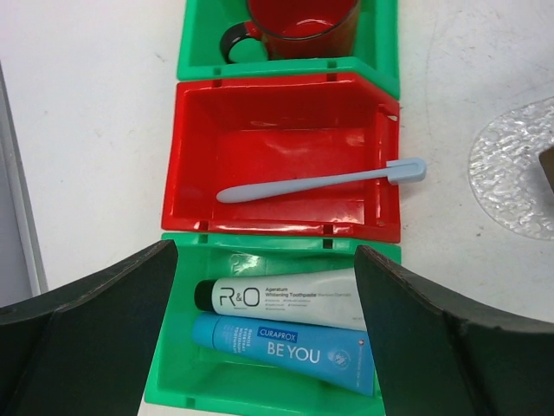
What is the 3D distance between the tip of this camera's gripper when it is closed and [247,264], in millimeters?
169

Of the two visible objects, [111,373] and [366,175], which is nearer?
[111,373]

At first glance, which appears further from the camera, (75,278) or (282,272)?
(75,278)

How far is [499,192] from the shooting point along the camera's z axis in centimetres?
28.8

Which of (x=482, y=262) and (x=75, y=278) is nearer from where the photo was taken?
(x=482, y=262)

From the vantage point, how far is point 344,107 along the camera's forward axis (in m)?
0.281

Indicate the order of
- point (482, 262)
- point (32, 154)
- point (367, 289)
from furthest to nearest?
point (32, 154)
point (482, 262)
point (367, 289)

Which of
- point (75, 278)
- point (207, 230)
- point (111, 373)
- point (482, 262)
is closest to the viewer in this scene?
point (111, 373)

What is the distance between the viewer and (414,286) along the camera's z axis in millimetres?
94

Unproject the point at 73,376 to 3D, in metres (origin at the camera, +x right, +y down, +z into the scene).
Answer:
(-0.046, 0.037, 0.076)

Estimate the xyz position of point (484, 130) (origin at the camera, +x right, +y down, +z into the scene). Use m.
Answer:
(0.185, -0.072, 0.298)

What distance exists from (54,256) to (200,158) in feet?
0.673

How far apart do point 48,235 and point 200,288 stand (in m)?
0.199

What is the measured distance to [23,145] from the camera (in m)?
0.390

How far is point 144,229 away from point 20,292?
0.560 feet

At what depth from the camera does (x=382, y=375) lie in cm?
10.9

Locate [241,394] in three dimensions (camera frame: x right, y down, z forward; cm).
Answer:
(-2.4, 13.1, 24.2)

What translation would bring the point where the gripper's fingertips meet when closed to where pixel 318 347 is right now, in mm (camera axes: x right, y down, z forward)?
(37, 85, 104)

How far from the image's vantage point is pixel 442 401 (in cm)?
7.2

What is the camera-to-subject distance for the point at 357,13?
0.256 metres

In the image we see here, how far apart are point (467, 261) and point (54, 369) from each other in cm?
29.8

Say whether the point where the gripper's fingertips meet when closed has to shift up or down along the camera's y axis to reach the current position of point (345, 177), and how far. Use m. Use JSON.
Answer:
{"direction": "up", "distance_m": 0.045}

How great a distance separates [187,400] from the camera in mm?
232

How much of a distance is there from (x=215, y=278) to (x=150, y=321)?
0.199 m

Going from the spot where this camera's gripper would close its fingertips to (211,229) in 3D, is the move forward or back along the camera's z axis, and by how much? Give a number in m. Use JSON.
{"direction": "forward", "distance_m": 0.096}

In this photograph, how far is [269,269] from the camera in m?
0.309

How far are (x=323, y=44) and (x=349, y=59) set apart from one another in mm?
25
